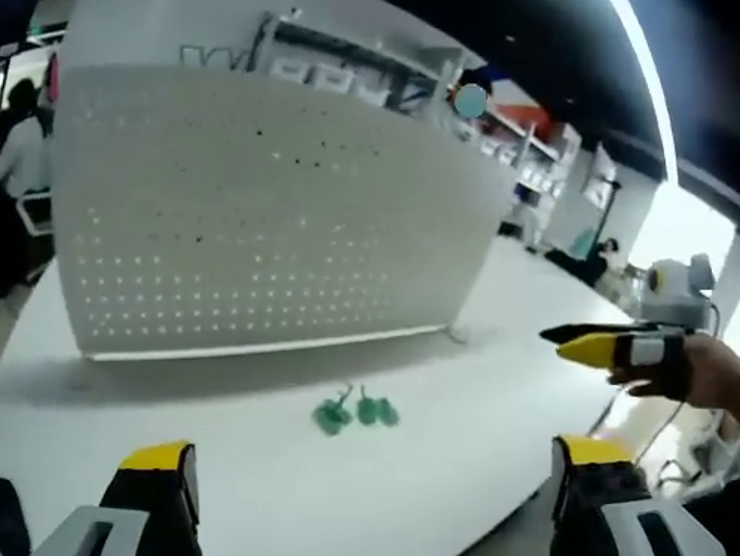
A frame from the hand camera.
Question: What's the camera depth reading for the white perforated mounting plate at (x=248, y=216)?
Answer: The depth is 349 mm.

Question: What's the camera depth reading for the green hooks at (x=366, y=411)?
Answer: 412 mm or so.

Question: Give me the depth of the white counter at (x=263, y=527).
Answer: It's 227 mm away.

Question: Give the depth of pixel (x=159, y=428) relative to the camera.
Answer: Depth: 279 mm.

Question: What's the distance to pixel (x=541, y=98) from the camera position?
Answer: 3447 mm or so.

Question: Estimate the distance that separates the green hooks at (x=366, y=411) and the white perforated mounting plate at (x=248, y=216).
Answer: That's roughly 298 mm.

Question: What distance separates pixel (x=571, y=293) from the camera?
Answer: Looks like 1332 mm.

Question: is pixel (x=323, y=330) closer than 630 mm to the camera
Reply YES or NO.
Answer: YES

